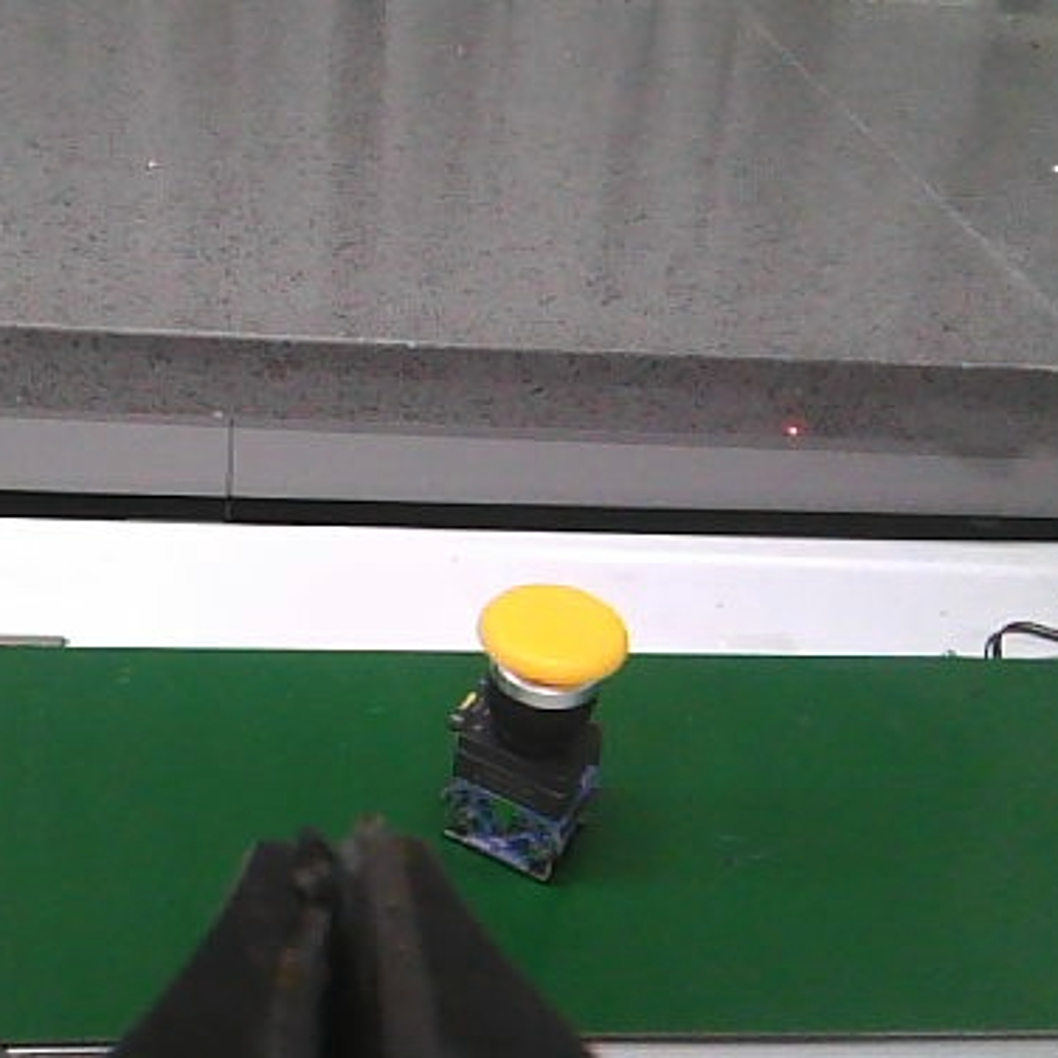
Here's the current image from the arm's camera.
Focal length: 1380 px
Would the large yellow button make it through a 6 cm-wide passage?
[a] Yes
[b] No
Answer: a
